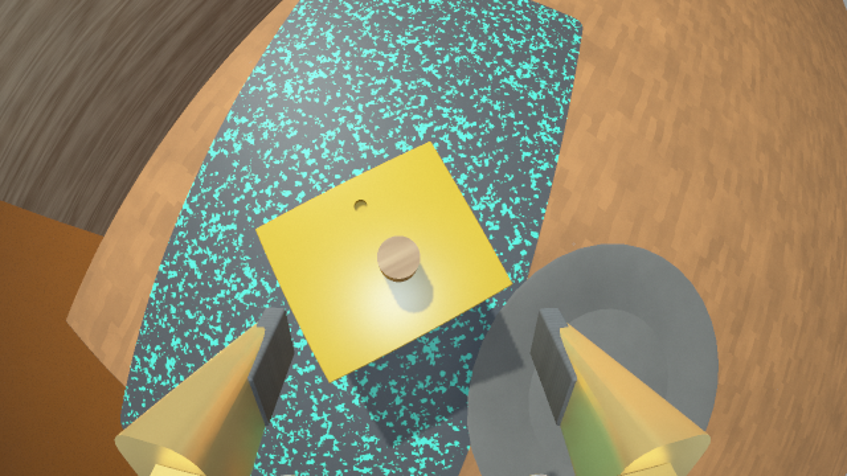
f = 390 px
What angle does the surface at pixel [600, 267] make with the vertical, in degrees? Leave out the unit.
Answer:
70
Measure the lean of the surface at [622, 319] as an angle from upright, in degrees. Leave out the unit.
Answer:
90
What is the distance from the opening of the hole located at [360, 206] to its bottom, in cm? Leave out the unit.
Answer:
0.3
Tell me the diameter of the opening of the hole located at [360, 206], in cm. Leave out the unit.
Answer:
0.7
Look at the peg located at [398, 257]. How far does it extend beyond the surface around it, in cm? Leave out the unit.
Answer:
2.0
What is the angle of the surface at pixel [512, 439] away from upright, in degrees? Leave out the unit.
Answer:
70
